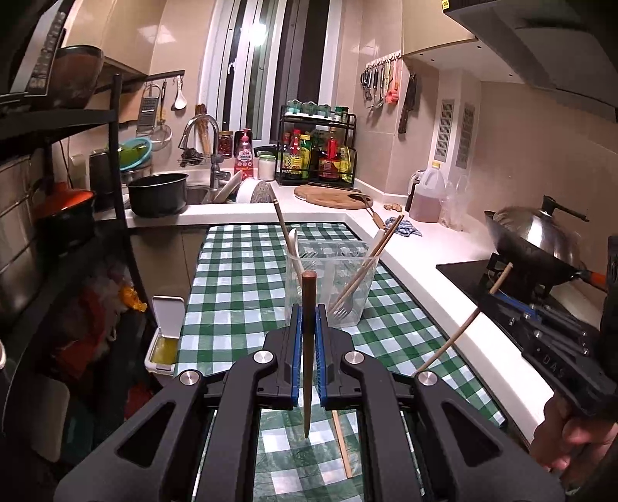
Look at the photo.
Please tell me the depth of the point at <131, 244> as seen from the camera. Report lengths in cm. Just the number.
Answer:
69.9
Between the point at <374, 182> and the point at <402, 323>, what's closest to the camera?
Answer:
point at <402, 323>
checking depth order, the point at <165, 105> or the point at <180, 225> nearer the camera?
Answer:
point at <180, 225>
